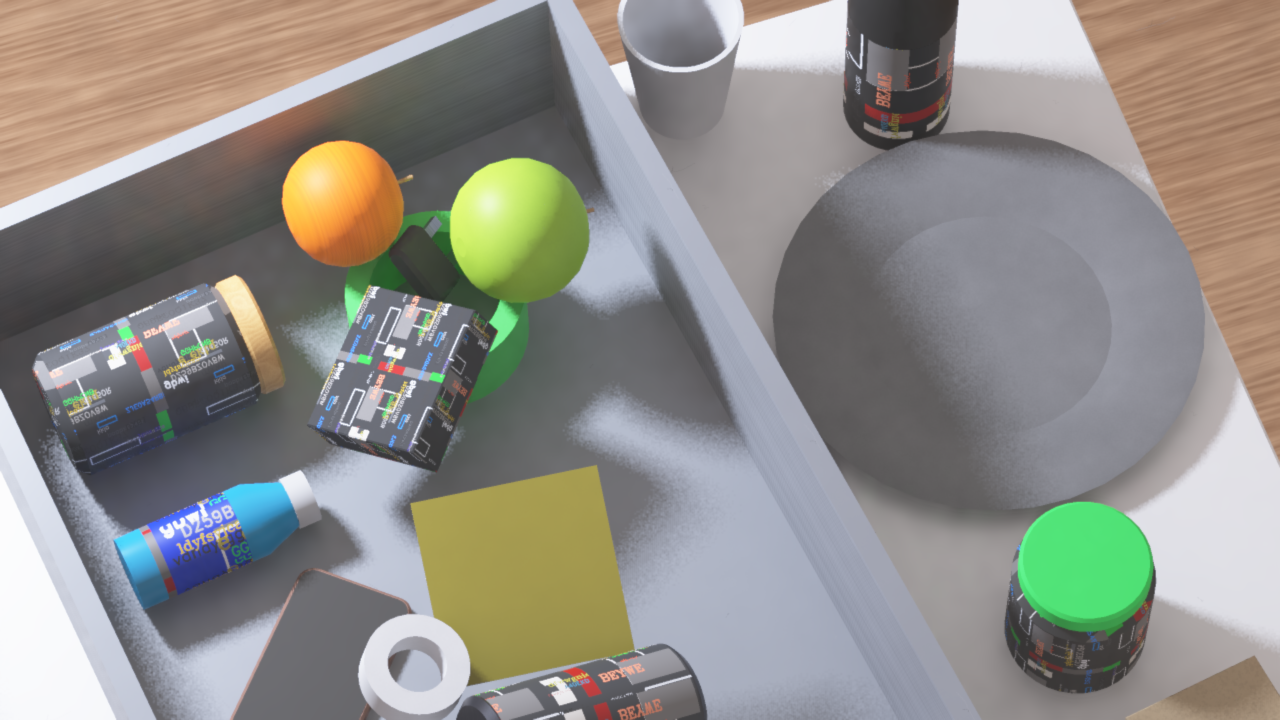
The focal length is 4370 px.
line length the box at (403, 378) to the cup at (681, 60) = 31 centimetres.
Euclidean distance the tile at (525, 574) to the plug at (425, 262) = 22 centimetres.
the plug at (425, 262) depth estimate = 248 centimetres.
